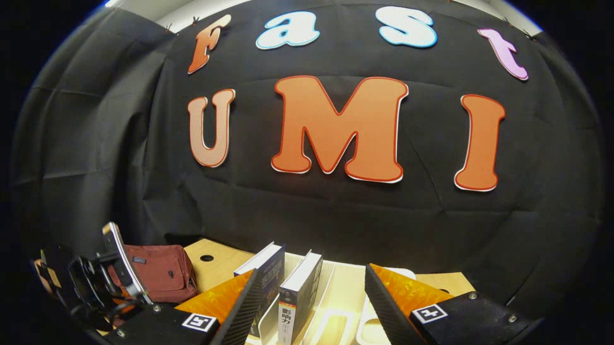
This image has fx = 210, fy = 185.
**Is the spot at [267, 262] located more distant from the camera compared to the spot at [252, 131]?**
no

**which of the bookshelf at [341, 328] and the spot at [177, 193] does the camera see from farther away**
the spot at [177, 193]

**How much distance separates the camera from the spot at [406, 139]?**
about 49 cm

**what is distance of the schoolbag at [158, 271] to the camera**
about 37 cm

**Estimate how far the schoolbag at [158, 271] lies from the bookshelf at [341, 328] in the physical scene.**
about 51 cm

